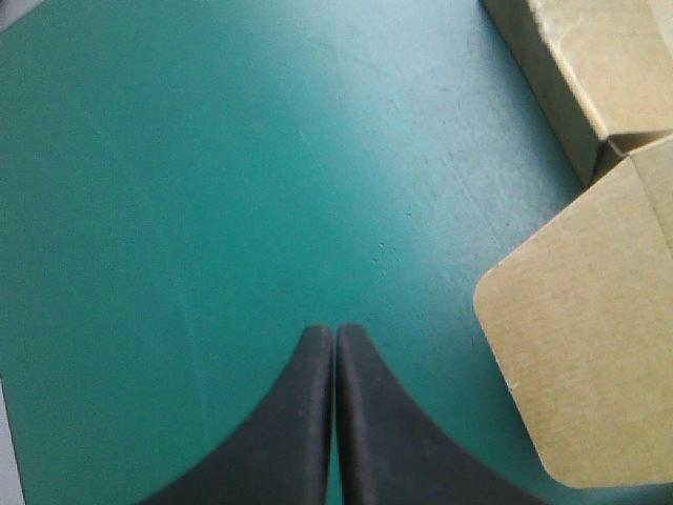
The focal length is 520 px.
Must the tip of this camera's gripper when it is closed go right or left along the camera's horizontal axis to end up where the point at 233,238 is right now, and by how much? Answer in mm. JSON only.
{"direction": "left", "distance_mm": 81}

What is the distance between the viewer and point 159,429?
404mm

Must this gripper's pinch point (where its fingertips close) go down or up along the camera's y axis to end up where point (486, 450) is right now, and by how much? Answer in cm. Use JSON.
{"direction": "down", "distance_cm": 10.8}

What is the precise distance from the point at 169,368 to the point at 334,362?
1.142ft

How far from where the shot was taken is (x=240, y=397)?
388mm

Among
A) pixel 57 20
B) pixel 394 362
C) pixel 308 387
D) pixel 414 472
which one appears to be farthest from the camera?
pixel 57 20

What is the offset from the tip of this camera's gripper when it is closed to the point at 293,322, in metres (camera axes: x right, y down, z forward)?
(-0.030, 0.040, 0.266)

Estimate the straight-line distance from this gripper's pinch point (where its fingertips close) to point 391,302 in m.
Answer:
0.250

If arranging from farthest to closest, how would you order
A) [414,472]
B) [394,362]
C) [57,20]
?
1. [57,20]
2. [394,362]
3. [414,472]

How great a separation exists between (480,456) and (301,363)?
27.7cm

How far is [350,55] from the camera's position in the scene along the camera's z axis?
0.420 m

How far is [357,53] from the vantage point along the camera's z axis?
41.8 centimetres

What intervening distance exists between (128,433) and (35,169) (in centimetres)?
26.9

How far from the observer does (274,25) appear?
45.0cm

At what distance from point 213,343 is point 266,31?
267 mm

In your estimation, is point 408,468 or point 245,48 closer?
point 408,468

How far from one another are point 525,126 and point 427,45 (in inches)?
3.92

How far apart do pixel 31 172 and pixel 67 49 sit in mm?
129

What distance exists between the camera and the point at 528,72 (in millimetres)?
354

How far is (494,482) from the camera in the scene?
62 millimetres

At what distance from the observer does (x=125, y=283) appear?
0.444 m

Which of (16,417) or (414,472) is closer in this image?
(414,472)

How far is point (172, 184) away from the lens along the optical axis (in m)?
0.450

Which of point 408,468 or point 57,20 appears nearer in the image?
point 408,468

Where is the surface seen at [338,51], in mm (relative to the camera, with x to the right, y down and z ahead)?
(5, -143, 424)

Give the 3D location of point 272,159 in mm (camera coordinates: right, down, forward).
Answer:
(-48, -55, 423)

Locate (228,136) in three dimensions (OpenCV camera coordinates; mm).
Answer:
(-88, -77, 442)
